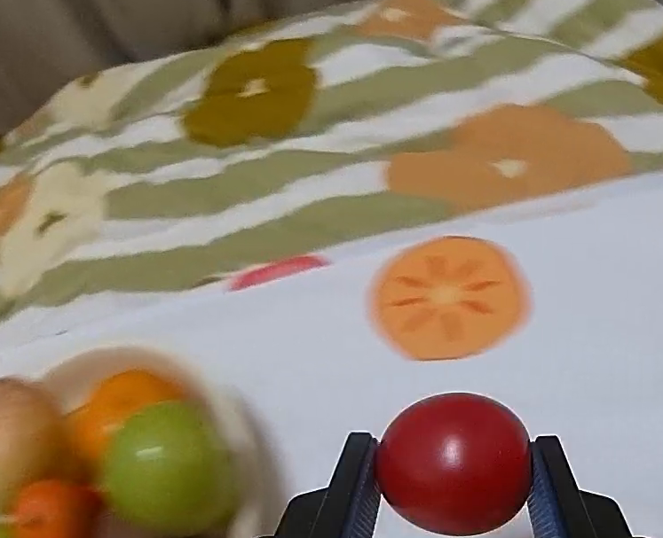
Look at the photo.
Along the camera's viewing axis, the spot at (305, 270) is 34 cm out.
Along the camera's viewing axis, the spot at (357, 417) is 25 cm out.
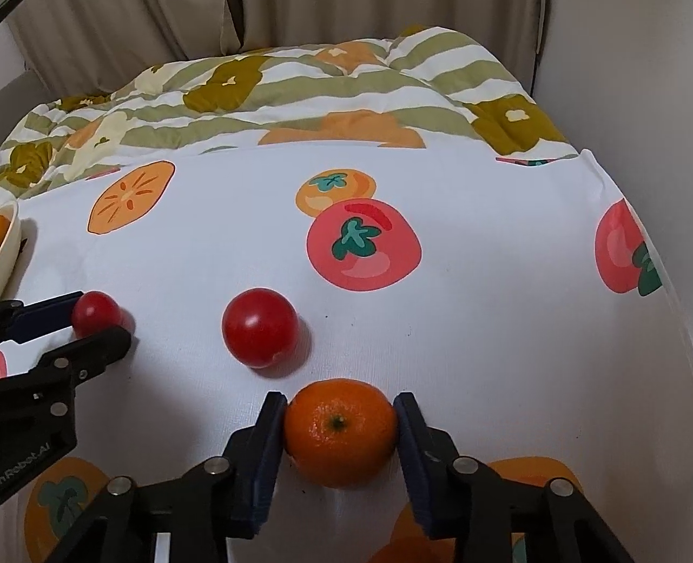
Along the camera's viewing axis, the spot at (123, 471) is 11 cm out.
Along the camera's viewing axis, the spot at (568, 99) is 74 cm out.
